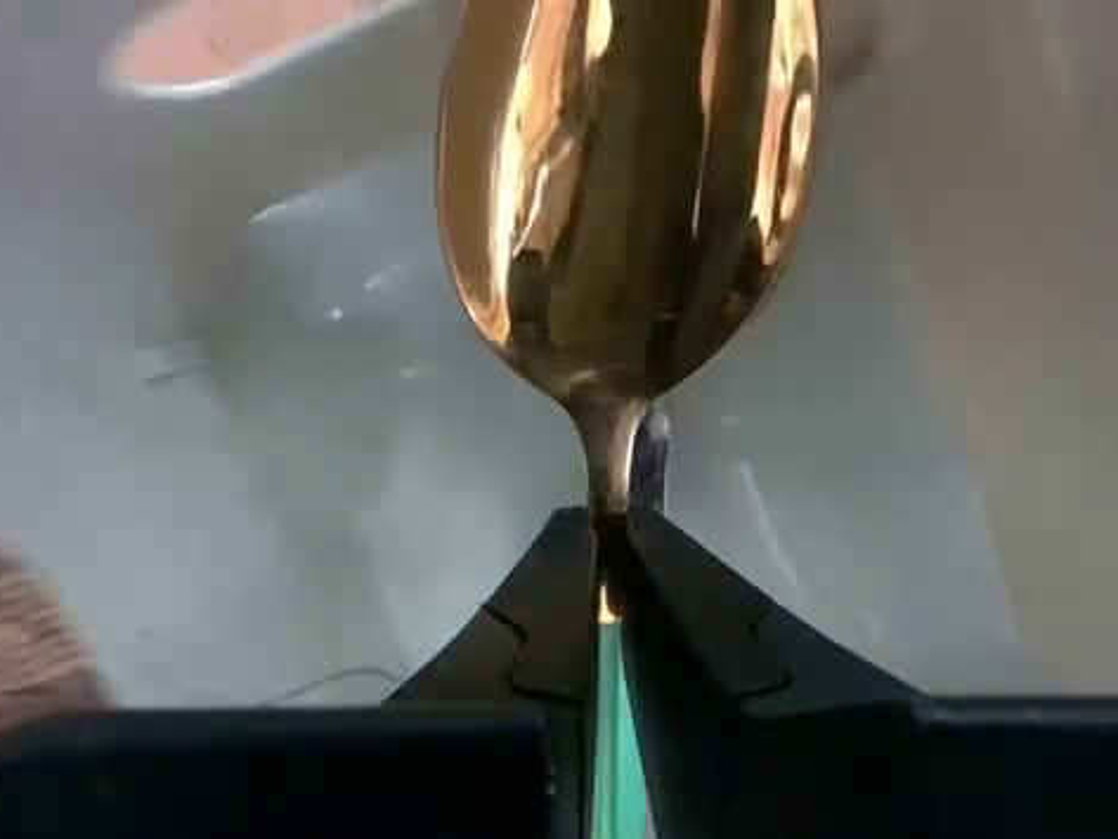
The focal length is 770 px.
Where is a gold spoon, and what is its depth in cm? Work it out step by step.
Pixel: (632, 105)
Edge pixels: (450, 264), (781, 264)
Apparent span = 781 − 450 = 331 px
True span ≈ 4.1 cm
Distance = focal length × true span ÷ apparent span = 770 × 4.1 ÷ 331 = 9.5 cm
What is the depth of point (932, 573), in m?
0.150
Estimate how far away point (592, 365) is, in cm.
9.9
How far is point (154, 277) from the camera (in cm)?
14.1
